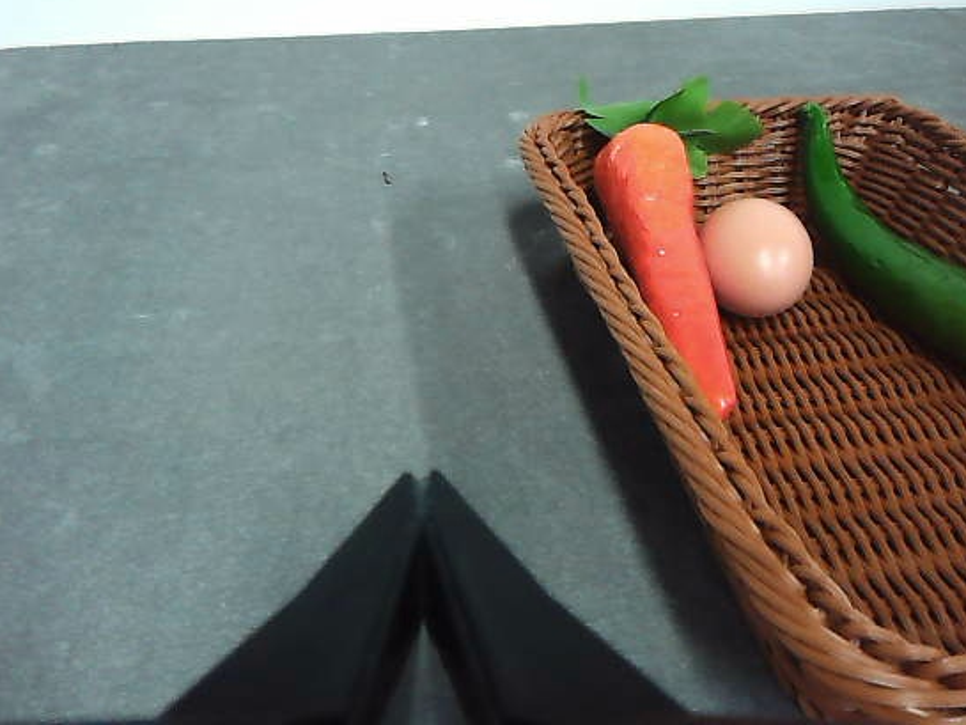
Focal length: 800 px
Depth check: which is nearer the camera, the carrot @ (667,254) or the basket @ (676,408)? the basket
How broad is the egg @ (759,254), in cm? 4.2 cm
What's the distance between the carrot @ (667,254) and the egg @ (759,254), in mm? 37 mm
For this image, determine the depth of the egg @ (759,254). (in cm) 31.6 cm
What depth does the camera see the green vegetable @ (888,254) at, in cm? 33.2 cm
